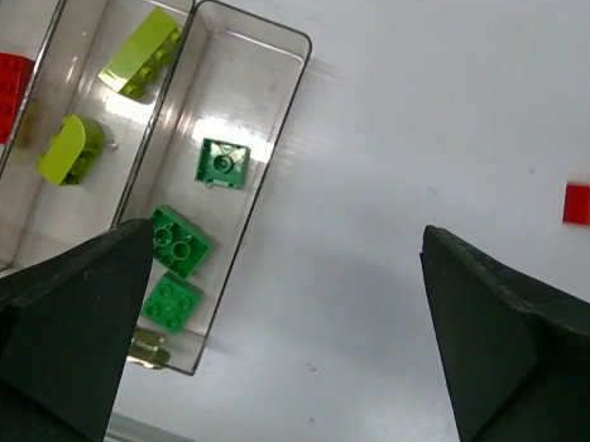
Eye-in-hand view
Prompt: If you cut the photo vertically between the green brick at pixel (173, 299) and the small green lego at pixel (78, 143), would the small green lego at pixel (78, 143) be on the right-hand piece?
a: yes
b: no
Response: b

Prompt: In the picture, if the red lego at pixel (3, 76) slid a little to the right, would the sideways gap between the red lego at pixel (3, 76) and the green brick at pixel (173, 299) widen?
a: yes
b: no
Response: b

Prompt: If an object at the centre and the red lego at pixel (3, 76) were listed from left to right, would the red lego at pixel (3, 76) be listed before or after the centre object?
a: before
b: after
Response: a

